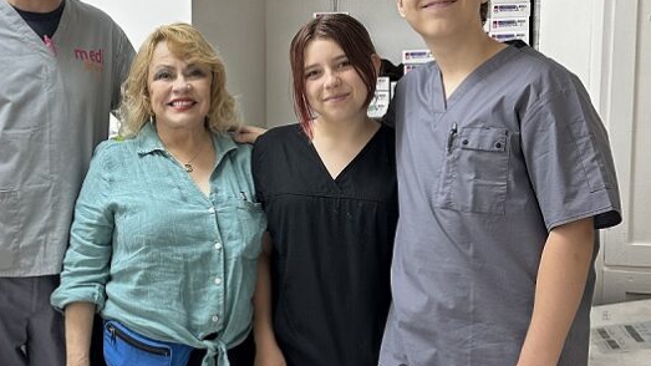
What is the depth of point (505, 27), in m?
2.801
